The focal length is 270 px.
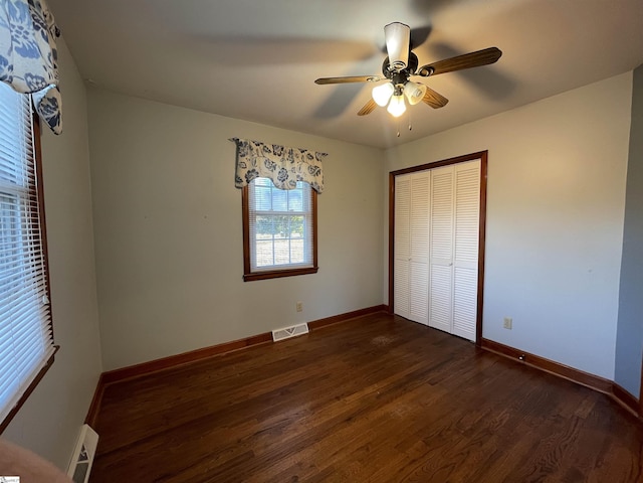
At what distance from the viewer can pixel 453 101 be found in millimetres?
2434

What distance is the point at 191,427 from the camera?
70.9 inches

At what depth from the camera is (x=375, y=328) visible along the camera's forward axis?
3461 millimetres

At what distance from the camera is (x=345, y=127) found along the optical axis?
306 centimetres

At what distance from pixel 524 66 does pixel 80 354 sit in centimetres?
352

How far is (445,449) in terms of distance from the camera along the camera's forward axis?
1607mm

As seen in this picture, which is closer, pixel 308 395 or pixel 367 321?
pixel 308 395

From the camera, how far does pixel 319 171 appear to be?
132 inches

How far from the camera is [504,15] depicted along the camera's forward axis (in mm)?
1447

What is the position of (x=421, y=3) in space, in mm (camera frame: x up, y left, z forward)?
(1181, -497, 1366)

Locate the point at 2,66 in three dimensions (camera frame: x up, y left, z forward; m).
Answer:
(0.50, 0.91, 0.79)

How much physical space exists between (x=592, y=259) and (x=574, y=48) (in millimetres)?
1531

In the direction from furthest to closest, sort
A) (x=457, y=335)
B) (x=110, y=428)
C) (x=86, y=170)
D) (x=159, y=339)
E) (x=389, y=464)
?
(x=457, y=335)
(x=159, y=339)
(x=86, y=170)
(x=110, y=428)
(x=389, y=464)

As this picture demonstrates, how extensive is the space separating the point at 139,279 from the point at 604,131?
155 inches

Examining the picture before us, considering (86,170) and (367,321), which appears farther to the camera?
(367,321)

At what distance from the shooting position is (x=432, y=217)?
133 inches

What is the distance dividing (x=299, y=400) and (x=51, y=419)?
140cm

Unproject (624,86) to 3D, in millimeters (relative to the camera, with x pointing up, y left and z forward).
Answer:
(1126, -2197, 1993)

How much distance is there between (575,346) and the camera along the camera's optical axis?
229 centimetres

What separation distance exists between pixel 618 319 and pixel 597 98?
1.69 metres

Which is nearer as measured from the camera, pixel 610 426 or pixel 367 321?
pixel 610 426

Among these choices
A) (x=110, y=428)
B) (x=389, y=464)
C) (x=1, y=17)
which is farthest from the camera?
(x=110, y=428)

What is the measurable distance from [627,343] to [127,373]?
3.90 metres
